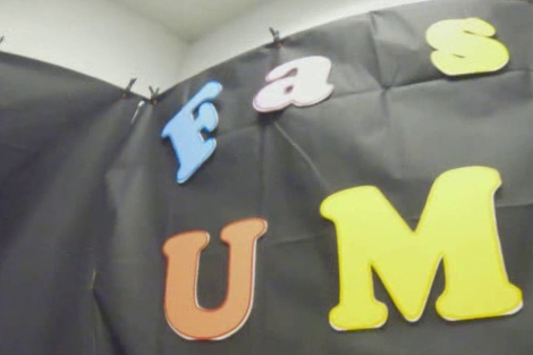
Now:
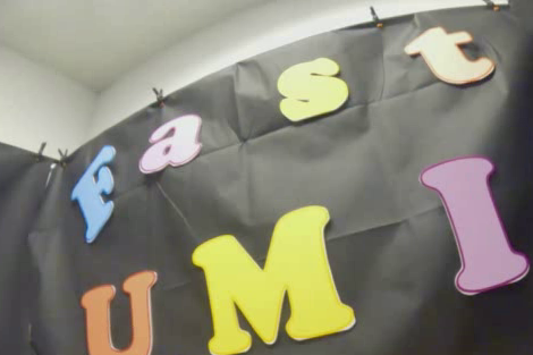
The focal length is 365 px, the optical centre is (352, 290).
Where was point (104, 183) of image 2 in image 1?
[206, 120]
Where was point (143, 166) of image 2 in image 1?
[258, 103]
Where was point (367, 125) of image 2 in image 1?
[532, 93]
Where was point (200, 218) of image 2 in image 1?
[332, 164]
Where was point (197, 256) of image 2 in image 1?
[327, 207]
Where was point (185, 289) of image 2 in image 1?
[304, 245]
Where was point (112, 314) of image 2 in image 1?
[203, 266]
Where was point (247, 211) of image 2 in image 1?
[397, 161]
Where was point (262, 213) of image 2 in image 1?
[414, 167]
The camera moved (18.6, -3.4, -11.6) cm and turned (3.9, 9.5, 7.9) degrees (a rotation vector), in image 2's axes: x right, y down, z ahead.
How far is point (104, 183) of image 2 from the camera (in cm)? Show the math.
In image 1: (206, 120)
Lens distortion: too large to triangulate
Estimated depth ≈ 101.4 cm
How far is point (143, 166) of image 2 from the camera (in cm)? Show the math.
In image 1: (258, 103)
Lens distortion: too large to triangulate
Estimated depth ≈ 98.7 cm
